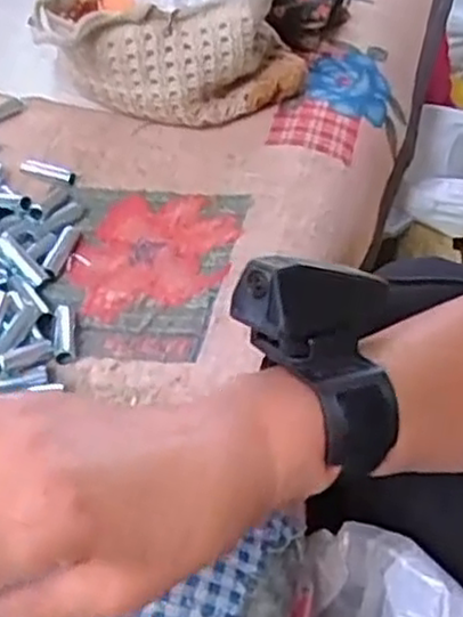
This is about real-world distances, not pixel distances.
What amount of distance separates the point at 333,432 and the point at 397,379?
43mm

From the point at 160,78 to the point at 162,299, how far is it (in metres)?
0.203

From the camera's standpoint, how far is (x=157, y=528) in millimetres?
278

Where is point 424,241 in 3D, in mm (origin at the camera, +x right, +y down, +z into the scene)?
(209, -73, 849)

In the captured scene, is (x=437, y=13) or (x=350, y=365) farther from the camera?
(x=437, y=13)

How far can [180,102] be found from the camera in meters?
0.619

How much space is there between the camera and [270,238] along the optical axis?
531 millimetres

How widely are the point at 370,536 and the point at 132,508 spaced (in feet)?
0.713

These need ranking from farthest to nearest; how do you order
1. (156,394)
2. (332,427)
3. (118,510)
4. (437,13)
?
(437,13) > (156,394) > (332,427) > (118,510)

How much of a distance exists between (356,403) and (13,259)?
0.284 m

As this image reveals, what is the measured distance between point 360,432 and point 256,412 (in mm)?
41

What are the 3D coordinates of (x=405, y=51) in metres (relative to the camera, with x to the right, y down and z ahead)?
(0.189, -0.278, 0.838)

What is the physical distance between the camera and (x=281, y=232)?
53.5 cm

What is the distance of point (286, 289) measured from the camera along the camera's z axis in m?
0.311

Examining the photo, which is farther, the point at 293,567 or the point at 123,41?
the point at 123,41

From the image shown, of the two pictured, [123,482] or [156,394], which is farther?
[156,394]

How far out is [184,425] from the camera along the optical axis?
0.301 m

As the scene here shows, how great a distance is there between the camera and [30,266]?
1.680 ft

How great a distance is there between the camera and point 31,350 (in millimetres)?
454

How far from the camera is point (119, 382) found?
17.87 inches

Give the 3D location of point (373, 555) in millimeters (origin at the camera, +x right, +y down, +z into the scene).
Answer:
(78, 136, 449)

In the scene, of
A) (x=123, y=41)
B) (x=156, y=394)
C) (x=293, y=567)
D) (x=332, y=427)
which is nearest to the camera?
(x=332, y=427)

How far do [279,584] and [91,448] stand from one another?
153 mm
